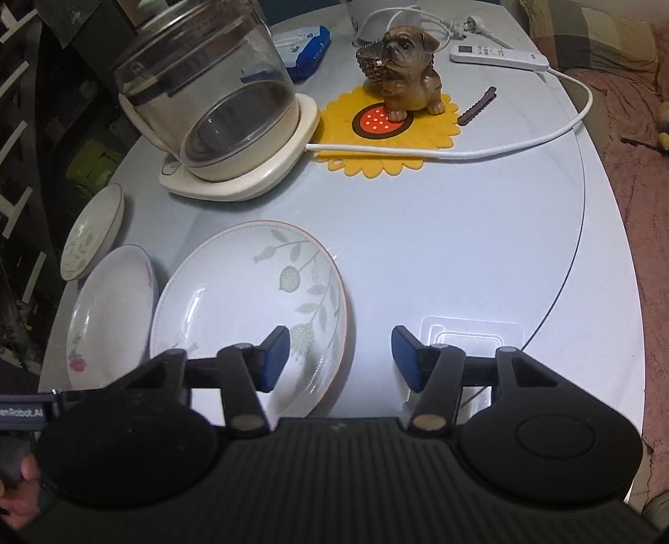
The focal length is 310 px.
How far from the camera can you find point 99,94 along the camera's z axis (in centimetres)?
151.6

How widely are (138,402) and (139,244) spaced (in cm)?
38.2

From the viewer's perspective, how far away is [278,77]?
257mm

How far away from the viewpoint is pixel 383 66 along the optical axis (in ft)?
0.960

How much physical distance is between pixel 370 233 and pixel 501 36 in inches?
18.96

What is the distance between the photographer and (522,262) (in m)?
0.212

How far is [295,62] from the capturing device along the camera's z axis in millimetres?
395

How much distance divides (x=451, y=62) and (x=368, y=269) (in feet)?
1.102

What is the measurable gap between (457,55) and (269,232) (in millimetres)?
354

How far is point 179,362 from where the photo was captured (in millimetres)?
80

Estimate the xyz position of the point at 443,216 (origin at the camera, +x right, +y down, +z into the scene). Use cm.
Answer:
(8.8, -3.5, 25.0)

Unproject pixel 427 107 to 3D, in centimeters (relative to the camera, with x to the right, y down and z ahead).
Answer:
(9.9, -16.6, 30.6)

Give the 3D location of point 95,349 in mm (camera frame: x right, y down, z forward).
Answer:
(-300, 113, 283)

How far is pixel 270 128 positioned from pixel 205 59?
9.7cm

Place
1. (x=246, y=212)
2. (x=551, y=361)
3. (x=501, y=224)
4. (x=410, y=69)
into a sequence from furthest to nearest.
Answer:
(x=246, y=212) > (x=410, y=69) > (x=501, y=224) > (x=551, y=361)

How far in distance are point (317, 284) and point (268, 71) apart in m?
0.195

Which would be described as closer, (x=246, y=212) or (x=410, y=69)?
(x=410, y=69)

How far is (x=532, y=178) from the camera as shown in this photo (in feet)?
0.795

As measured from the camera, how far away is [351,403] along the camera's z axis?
0.660ft

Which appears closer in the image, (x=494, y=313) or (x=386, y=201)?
(x=494, y=313)

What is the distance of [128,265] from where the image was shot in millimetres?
310

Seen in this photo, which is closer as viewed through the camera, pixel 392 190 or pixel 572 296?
pixel 572 296

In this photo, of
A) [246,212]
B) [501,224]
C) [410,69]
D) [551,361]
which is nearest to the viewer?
[551,361]
